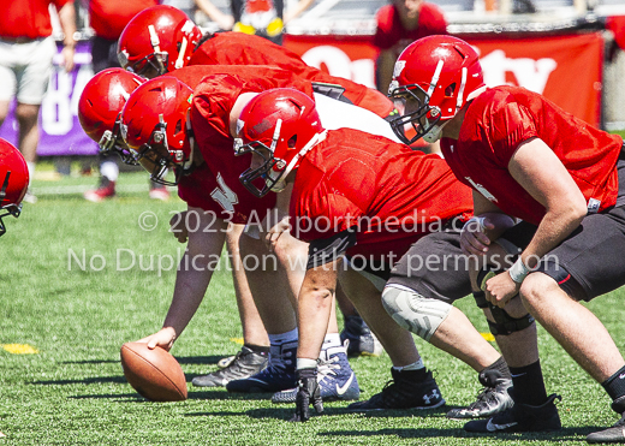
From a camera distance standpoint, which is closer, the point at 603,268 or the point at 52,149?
the point at 603,268

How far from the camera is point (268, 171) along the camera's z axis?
301 inches

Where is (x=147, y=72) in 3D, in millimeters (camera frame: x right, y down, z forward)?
(-804, -731, 10249)

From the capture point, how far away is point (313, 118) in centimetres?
776

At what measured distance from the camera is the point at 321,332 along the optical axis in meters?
7.58

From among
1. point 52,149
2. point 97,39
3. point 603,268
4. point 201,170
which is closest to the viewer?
point 603,268

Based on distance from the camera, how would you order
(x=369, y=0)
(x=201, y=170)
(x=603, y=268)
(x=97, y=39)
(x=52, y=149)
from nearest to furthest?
(x=603, y=268) < (x=201, y=170) < (x=97, y=39) < (x=52, y=149) < (x=369, y=0)

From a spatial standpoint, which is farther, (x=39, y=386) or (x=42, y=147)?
(x=42, y=147)

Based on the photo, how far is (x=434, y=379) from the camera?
29.1ft

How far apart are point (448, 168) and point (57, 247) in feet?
26.1

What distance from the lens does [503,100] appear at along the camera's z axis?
6.70 metres

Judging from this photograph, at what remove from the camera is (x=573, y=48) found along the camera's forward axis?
21.8 meters

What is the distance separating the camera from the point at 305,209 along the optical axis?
7391 mm

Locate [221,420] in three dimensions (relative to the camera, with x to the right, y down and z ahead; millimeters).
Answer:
(-343, 745, 7952)

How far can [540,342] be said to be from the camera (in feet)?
34.6

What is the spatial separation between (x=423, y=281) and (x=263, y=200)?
1193mm

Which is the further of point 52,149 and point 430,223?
point 52,149

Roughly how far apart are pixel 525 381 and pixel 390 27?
1112cm

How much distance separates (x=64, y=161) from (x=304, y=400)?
17089mm

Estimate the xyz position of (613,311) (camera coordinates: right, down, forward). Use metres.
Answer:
(1.70, 0.50, 11.85)

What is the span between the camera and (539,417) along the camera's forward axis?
289 inches

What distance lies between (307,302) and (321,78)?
266cm

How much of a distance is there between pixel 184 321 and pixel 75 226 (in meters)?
8.55
